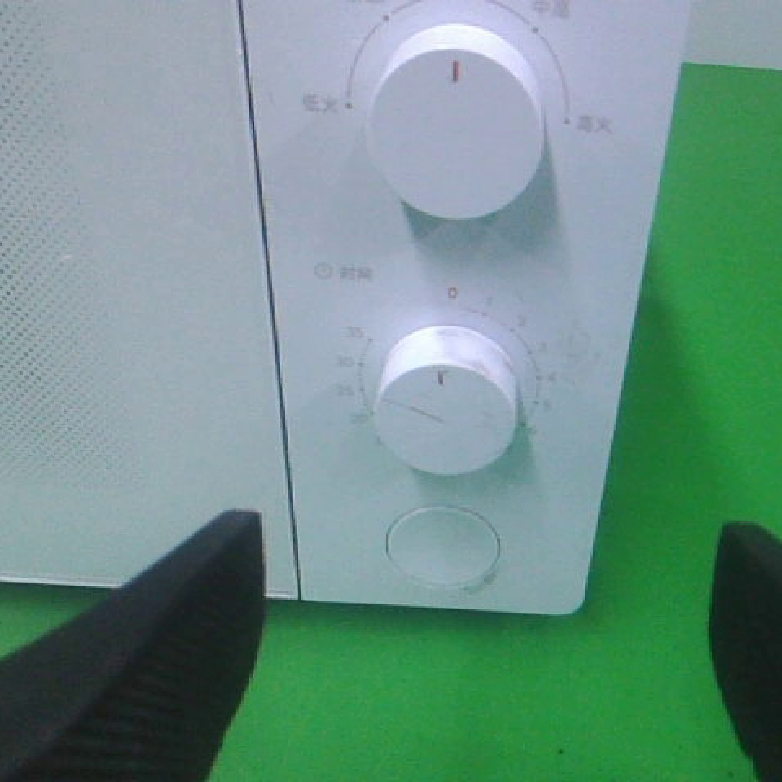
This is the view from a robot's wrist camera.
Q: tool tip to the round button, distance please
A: 5.3 in
